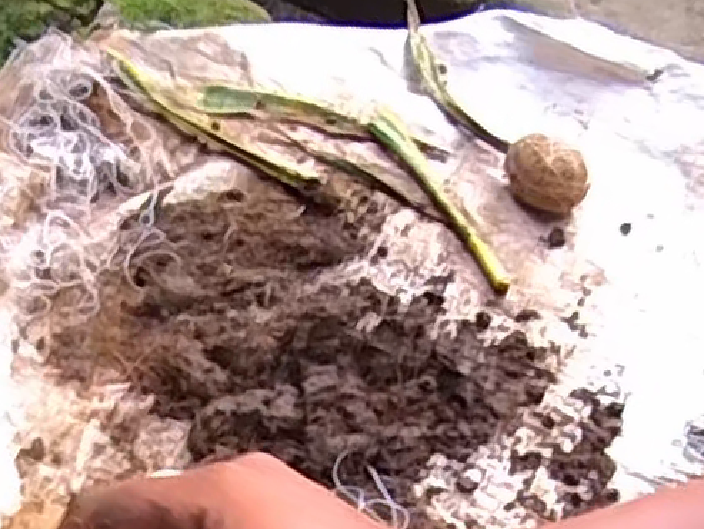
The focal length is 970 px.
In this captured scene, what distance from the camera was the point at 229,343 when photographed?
71.4cm

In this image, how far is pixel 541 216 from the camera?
0.834m

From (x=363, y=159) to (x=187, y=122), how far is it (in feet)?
0.562

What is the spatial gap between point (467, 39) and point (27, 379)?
562 millimetres

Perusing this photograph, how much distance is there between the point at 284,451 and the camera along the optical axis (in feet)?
2.153

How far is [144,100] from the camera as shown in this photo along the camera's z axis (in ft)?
2.983

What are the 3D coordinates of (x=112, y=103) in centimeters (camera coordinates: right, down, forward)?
(-21.9, -14.7, 88.4)

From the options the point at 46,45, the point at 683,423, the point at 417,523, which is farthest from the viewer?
the point at 46,45

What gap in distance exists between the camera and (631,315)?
0.777 meters

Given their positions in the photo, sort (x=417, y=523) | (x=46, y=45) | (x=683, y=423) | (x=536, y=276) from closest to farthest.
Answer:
(x=417, y=523), (x=683, y=423), (x=536, y=276), (x=46, y=45)

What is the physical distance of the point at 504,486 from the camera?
66.8 cm

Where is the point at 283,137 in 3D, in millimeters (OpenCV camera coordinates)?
(-64, -118, 906)

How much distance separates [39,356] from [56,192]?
16.2 cm

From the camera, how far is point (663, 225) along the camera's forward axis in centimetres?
84.2

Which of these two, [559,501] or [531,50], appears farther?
[531,50]

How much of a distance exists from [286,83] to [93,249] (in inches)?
10.65

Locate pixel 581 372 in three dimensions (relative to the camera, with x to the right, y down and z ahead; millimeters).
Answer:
(175, 82, 738)

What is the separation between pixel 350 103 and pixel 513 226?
0.703ft

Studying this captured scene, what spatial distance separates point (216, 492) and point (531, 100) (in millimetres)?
738

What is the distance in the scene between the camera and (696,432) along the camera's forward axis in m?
0.699

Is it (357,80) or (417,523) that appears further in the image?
(357,80)

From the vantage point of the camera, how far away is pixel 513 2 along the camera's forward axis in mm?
1078

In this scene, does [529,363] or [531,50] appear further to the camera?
[531,50]
